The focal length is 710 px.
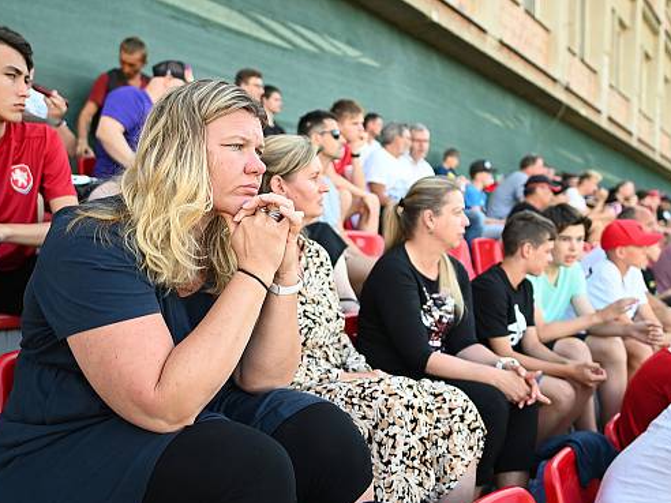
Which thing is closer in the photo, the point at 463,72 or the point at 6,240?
the point at 6,240

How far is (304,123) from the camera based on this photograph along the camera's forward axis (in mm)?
4945

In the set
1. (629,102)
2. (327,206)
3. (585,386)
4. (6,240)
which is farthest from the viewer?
(629,102)

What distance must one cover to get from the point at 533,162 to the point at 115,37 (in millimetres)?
5741

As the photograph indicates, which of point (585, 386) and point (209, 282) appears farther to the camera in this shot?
point (585, 386)

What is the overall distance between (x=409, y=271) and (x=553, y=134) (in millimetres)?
13341

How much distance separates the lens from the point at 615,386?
13.1 feet

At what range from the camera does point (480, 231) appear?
672 centimetres

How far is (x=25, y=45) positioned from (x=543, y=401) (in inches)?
96.3

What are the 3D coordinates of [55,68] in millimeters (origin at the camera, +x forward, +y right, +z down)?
(4950, -1912, -1245)

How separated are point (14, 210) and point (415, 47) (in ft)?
25.3

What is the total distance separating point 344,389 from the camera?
2368 mm

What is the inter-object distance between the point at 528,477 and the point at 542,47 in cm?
1166

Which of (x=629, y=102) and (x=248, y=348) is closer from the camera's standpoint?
(x=248, y=348)

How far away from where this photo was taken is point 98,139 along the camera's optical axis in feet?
14.4

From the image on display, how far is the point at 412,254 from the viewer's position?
128 inches

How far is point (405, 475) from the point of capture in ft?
7.25

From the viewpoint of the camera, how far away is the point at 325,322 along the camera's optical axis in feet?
8.83

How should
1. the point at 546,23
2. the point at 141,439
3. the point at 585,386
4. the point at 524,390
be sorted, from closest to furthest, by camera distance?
1. the point at 141,439
2. the point at 524,390
3. the point at 585,386
4. the point at 546,23

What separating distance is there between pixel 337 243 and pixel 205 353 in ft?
6.69

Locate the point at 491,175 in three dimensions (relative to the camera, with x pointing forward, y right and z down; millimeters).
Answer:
(10384, 2284, -1111)

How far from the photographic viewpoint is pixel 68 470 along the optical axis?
143cm

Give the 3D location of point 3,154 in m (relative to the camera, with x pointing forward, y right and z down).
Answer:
(2.61, -1.20, -0.35)
